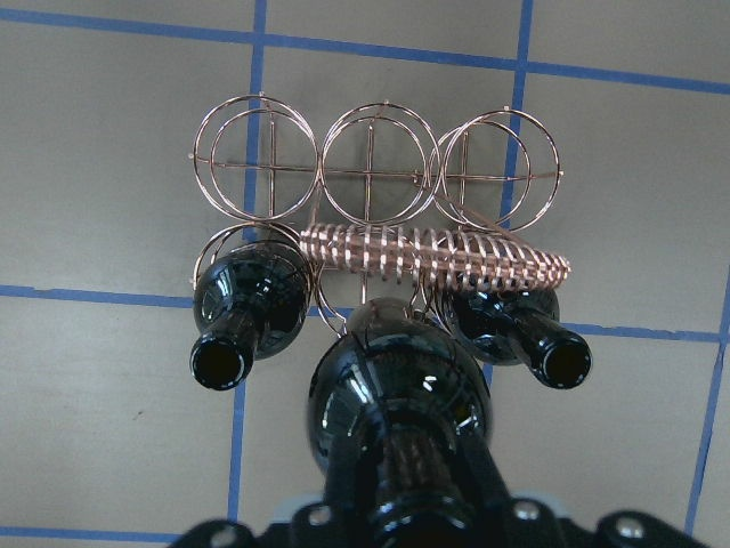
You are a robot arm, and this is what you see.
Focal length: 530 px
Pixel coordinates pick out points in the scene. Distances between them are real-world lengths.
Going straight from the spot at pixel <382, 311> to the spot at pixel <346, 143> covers 268 millimetres.
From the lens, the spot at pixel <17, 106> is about 457 millimetres away.
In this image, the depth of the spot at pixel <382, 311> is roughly 248 millimetres.
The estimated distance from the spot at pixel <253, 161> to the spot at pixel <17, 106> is 208 millimetres.
